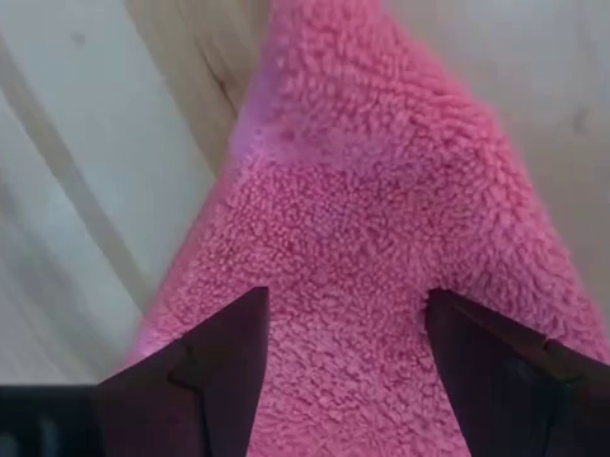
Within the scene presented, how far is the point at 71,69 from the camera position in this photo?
10.4 cm

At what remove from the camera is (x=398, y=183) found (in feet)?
0.306

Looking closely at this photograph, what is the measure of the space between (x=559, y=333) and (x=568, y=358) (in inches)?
1.45

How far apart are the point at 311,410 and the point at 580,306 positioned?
0.076 meters

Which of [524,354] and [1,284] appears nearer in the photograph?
[524,354]

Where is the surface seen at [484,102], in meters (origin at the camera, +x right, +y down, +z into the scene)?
(0.039, -0.028, 0.089)

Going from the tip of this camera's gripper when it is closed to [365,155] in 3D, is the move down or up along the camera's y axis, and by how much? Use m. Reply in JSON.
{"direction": "up", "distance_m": 0.035}

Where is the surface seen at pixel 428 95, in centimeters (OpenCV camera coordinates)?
(2.6, -2.8, 8.6)

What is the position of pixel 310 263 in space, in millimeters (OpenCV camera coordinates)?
(1, 9, 105)

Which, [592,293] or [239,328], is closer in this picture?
[239,328]

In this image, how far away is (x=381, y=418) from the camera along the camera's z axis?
11.6 cm

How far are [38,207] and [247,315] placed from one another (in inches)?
3.05

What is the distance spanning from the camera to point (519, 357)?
6.7 centimetres

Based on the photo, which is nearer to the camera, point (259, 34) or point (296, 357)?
point (259, 34)

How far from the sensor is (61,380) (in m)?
0.142

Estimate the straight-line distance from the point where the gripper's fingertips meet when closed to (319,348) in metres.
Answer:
0.016

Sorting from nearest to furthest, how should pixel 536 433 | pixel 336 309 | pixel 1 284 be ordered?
pixel 536 433 → pixel 336 309 → pixel 1 284

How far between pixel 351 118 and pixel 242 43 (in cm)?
3.1

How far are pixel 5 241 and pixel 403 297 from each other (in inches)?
4.69

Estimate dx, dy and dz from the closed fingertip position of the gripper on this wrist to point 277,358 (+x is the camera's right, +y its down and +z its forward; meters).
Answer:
(-0.020, 0.018, 0.007)

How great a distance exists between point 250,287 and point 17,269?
7.8cm

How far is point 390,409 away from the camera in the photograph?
0.115 m

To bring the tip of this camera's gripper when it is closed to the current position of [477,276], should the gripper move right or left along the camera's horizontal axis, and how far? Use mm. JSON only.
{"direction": "right", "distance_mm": 29}

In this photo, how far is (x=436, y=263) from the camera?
9.8cm

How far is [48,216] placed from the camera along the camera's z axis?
0.394ft

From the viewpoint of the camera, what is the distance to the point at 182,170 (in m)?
0.108

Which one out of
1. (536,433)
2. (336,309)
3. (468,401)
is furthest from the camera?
(336,309)
